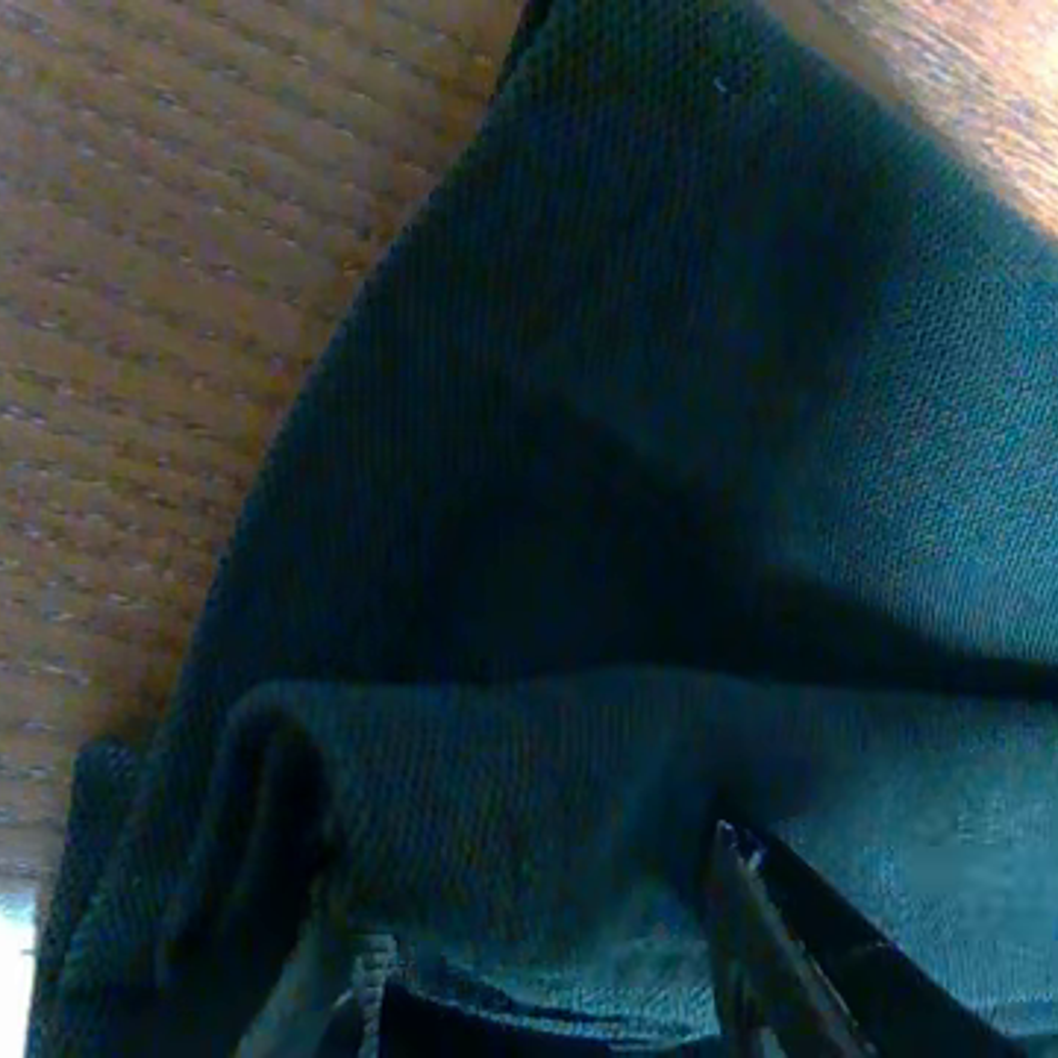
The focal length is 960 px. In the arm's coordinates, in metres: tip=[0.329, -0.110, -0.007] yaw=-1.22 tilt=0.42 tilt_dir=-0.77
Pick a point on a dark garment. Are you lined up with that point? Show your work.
Dark garment: at (765, 518)
Going straight down, the gripper lands at: (533, 868)
Gap right in the picture ≈ 0.030 m
Gap up in the picture ≈ 0.032 m
Picture right, in the arm's axes = (cos(yaw), sin(yaw)) = (cos(-1.22), sin(-1.22)) = (0.344, -0.939)
Picture up, in the arm's axes = (-sin(yaw), cos(yaw)) = (0.939, 0.344)
Move = gap right × picture right + gap up × picture up = 0.030 × (0.344, -0.939) + 0.032 × (0.939, 0.344) = (0.040, -0.017) m
New position = tip + move = (0.329, -0.110) + (0.040, -0.017) = (0.369, -0.127) m
Distance to move = √(0.040² + (-0.017)²) = 0.043 m
Lined up (within 0.02 m)? 0.043 ≥ 0.02, so no
